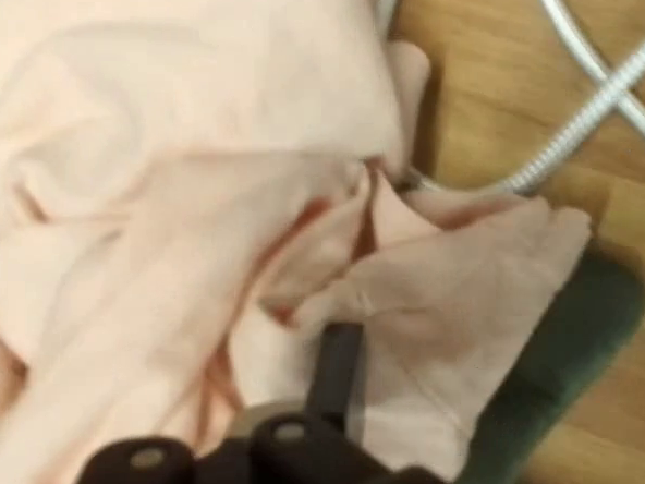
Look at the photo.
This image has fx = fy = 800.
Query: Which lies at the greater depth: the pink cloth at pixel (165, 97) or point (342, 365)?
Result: the pink cloth at pixel (165, 97)
